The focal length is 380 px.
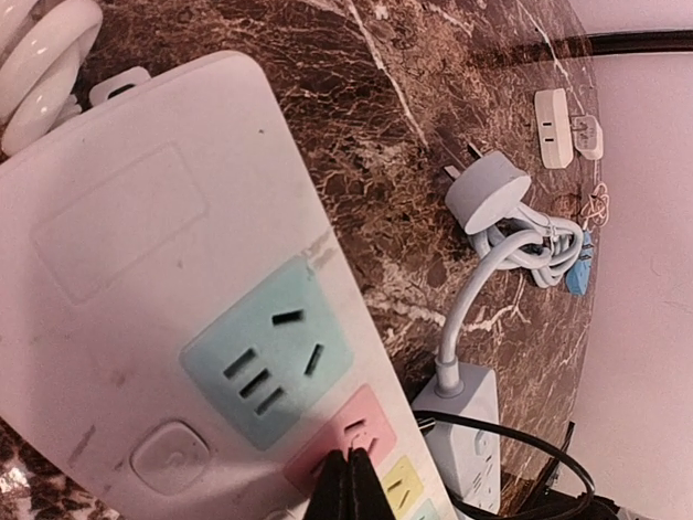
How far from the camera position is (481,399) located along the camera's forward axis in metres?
0.163

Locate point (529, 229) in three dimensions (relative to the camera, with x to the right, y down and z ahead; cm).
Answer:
(9.4, -1.6, 17.9)

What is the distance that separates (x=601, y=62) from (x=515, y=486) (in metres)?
0.699

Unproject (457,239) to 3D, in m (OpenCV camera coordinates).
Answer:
(0.055, -0.010, 0.182)

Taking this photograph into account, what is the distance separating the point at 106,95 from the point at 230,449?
8.1cm

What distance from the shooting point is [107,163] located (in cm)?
5.0

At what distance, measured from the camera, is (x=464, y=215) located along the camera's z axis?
0.143 meters

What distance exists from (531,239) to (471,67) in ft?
0.320

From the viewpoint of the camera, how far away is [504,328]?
241mm

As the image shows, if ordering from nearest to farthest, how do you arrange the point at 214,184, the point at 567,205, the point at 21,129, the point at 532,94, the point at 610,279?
the point at 21,129 < the point at 214,184 < the point at 532,94 < the point at 567,205 < the point at 610,279

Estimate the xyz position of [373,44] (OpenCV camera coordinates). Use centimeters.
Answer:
(1.1, -8.2, 12.9)

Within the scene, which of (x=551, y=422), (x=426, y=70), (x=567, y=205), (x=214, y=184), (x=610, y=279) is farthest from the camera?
(x=610, y=279)

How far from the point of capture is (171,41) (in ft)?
0.262

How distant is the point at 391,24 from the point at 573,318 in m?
0.422

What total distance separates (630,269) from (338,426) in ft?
2.190

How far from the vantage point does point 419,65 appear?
149mm

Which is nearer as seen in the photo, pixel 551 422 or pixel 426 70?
pixel 426 70

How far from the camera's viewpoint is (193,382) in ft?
0.211

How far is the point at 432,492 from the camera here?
0.457ft

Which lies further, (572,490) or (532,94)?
(572,490)

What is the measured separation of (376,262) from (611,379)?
683 mm

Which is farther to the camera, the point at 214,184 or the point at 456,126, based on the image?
the point at 456,126

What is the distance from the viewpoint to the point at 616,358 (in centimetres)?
56.0
